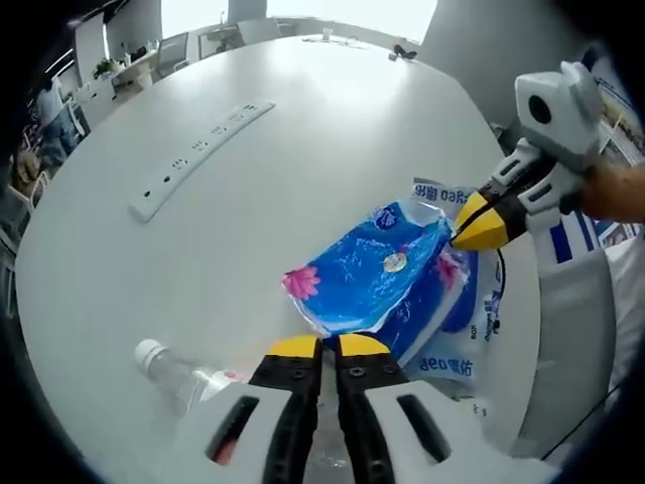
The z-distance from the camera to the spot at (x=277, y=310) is 6.4 inches.
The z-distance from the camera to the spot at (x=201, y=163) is 8.9 inches.
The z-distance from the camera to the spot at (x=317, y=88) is 15.2 inches.
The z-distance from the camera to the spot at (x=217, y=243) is 7.1 inches.
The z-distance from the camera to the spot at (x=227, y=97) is 12.8 inches.
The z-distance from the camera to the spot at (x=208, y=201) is 7.9 inches.
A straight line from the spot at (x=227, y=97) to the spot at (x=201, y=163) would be 8.7 inches long.
